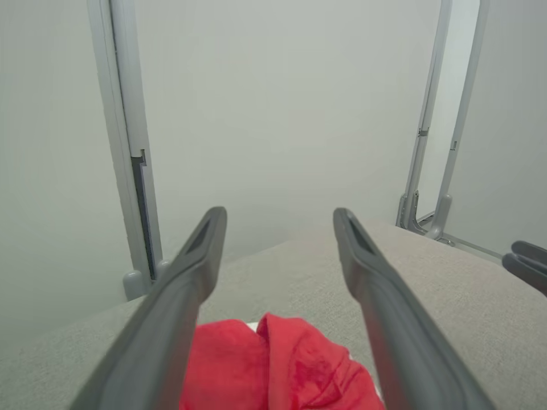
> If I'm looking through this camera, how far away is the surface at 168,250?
Depth: 653 millimeters.
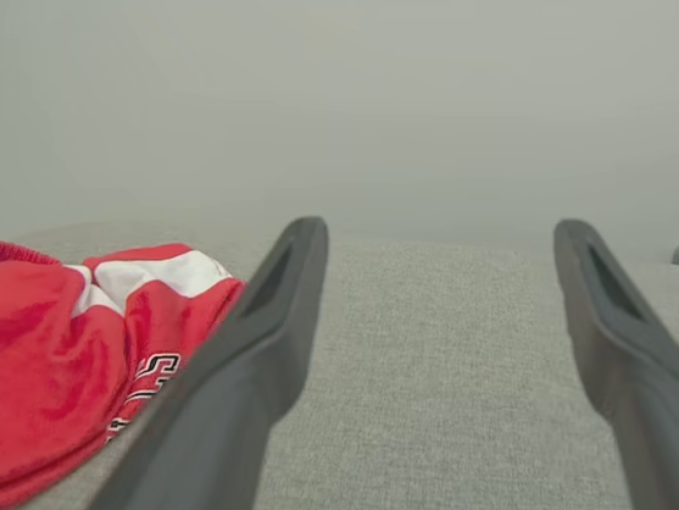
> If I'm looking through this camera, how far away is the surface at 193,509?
Depth: 67 millimeters.
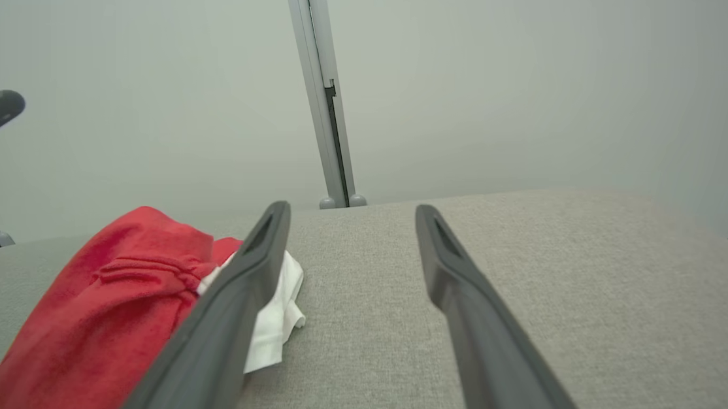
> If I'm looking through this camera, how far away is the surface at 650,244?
Depth: 292 millimeters.
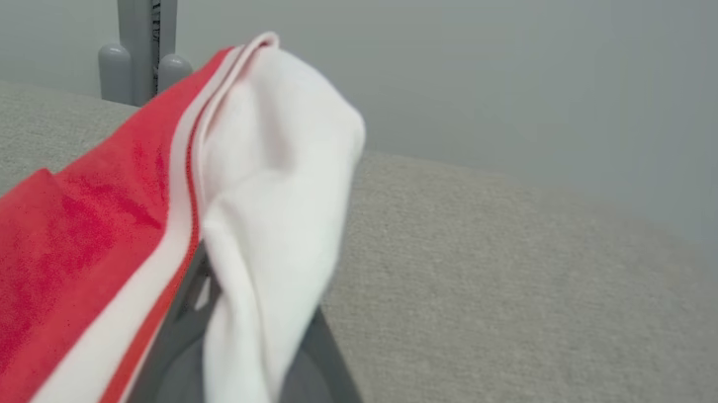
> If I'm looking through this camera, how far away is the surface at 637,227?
Depth: 333 millimeters.
